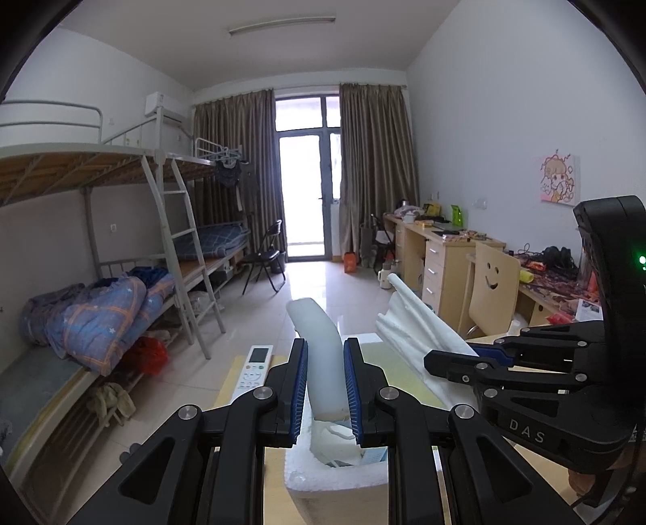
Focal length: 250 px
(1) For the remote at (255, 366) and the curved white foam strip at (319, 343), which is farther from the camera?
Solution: remote
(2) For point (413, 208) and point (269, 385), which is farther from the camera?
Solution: point (413, 208)
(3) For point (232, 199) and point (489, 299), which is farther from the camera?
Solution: point (232, 199)
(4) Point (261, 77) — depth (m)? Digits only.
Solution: 2.77
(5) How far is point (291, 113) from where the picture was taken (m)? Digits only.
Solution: 3.14
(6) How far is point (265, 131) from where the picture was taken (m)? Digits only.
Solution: 3.10
